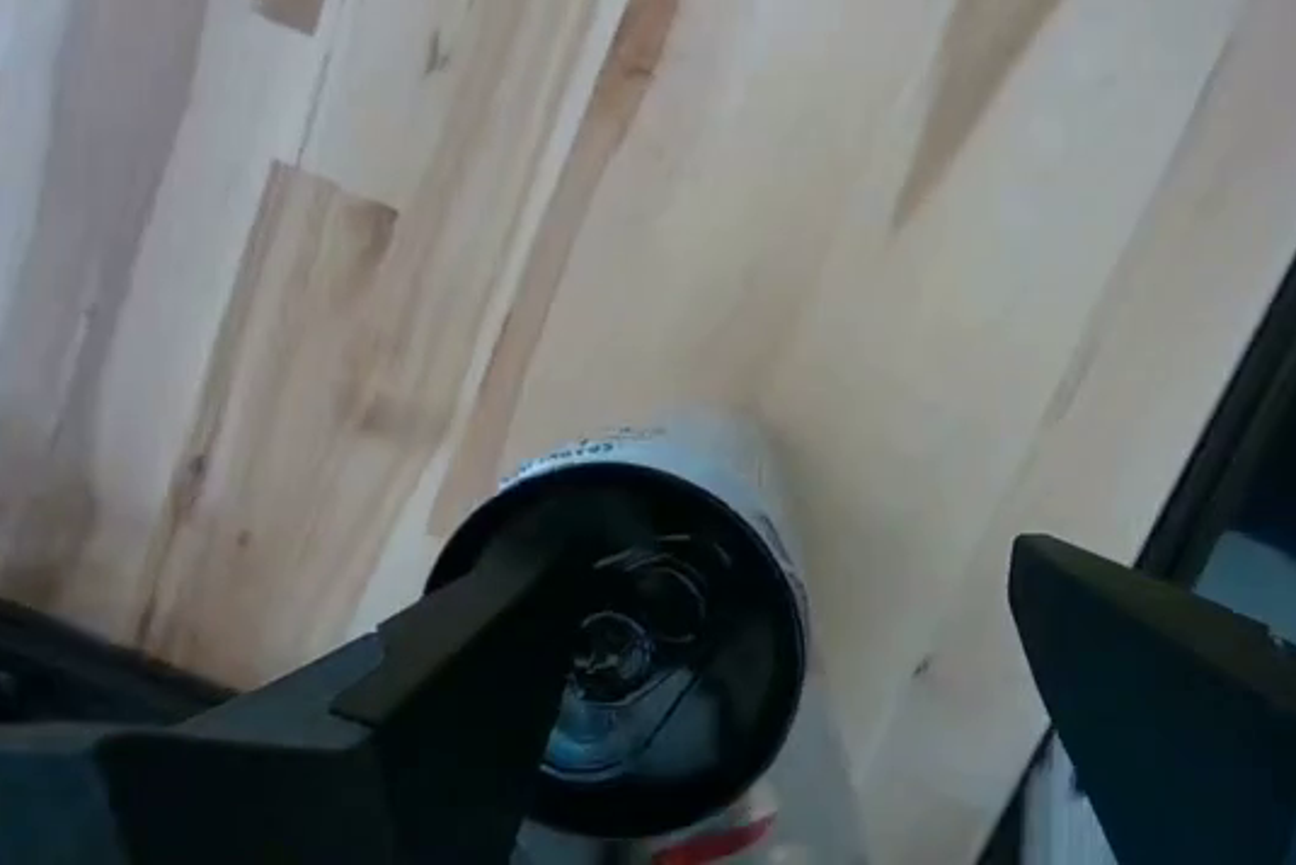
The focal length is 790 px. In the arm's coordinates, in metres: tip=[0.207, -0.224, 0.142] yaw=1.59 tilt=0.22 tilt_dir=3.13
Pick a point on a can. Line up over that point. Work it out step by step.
Can: at (684, 694)
Spot straight below the gripper: (765, 432)
Offset right in the image ~ -0.017 m
Offset up in the image ~ -0.020 m
Image right, in the arm's axes = (cos(yaw), sin(yaw)) = (cos(1.59), sin(1.59)) = (-0.019, 1.000)
Image up, in the arm's axes = (-sin(yaw), cos(yaw)) = (-1.000, -0.019)
Move = offset right * image right + offset up * image up = -0.017 * (-0.019, 1.000) + (-0.020) * (-1.000, -0.019) = (0.020, -0.017) m
Target = tip + move = (0.207, -0.224) + (0.020, -0.017) = (0.227, -0.241) m
Length of the move = sqrt(0.020**2 + (-0.017)**2) = 0.026 m
Lined up before the move (within 0.02 m)? 0.026 >= 0.02, so no
